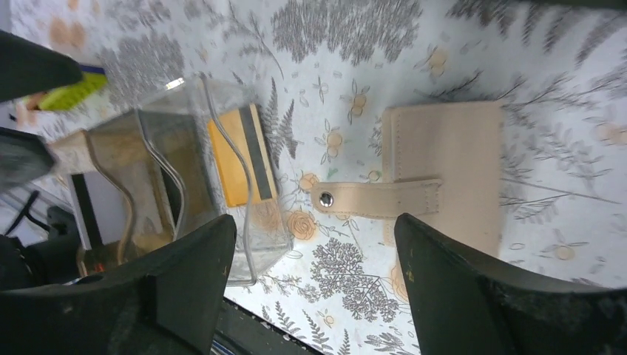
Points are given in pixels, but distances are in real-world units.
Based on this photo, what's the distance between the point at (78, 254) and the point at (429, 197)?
Roughly 37.8 centimeters.
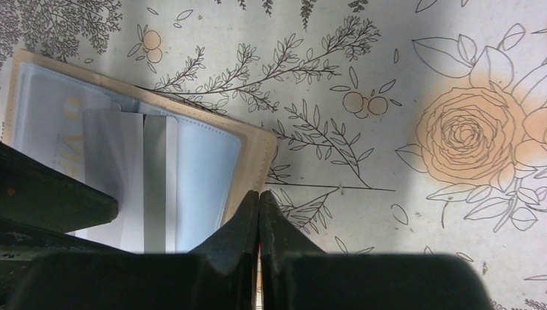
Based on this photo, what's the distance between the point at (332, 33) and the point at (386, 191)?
Roughly 7.4 centimeters.
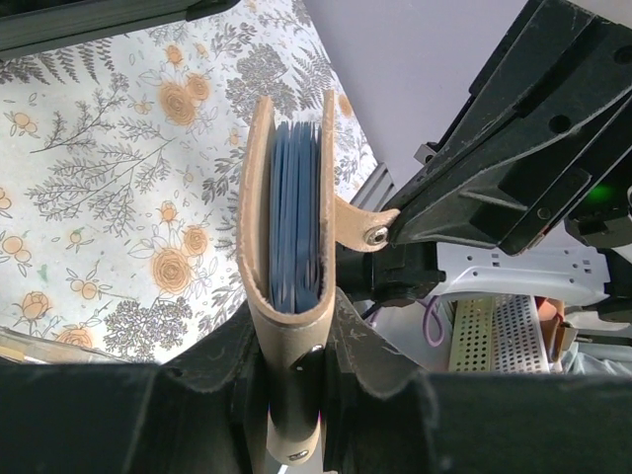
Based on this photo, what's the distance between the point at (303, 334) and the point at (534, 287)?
Roughly 47.3 centimeters.
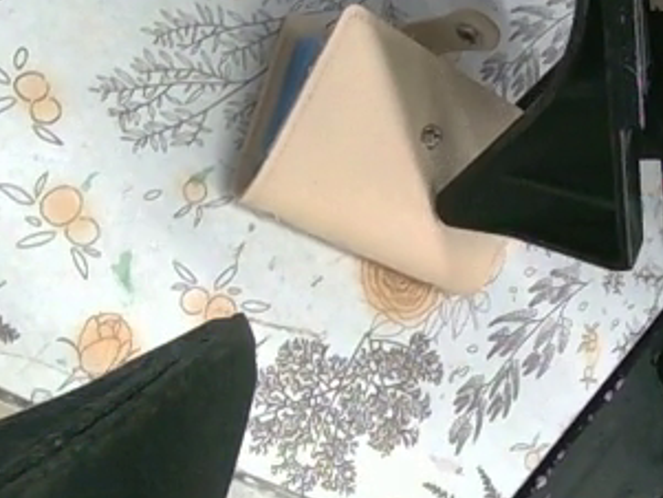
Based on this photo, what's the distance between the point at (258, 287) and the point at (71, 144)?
Roughly 7.7 centimeters.
